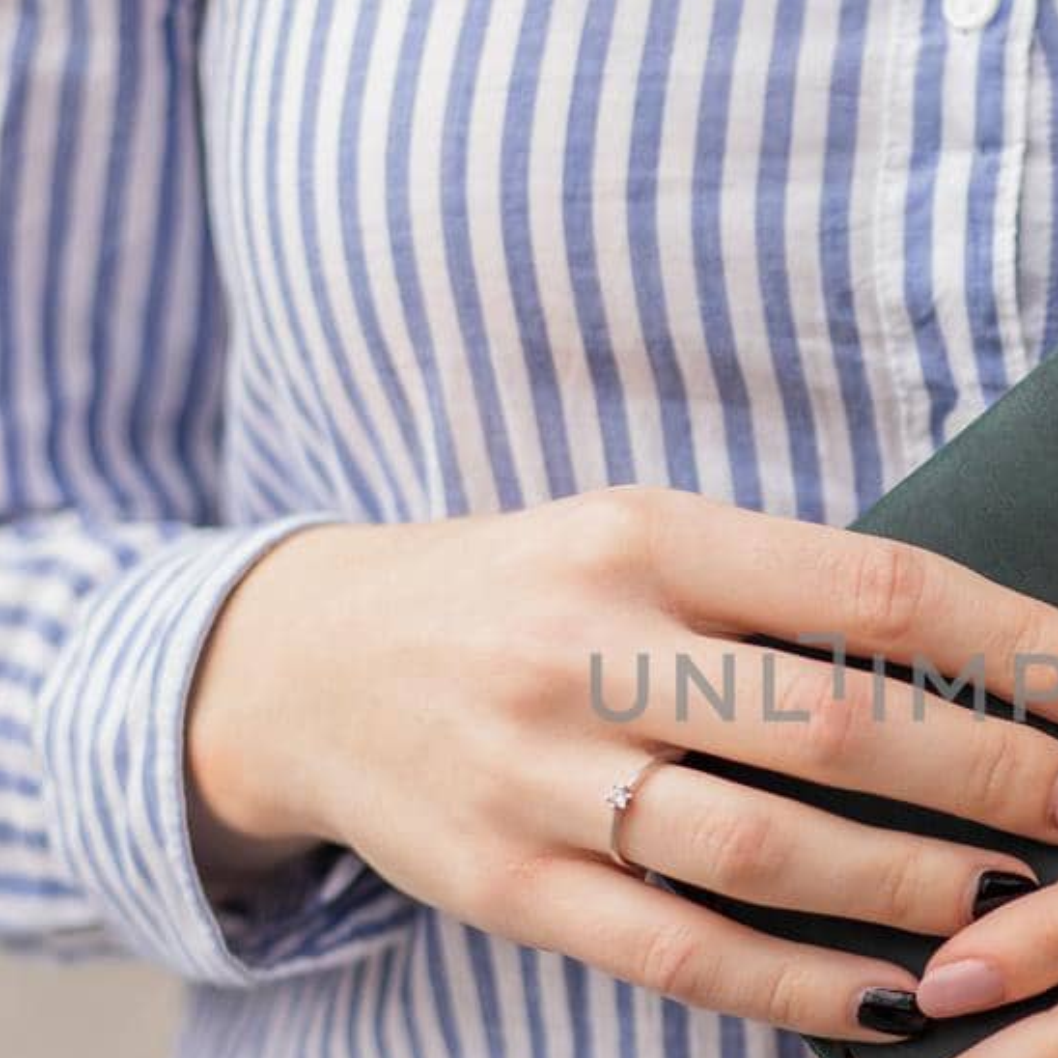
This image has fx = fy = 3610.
viewer distance to the shirt cuff at pixel [149, 784]: 25.9 inches
width across the shirt cuff at pixel [149, 784]: 3.0 inches
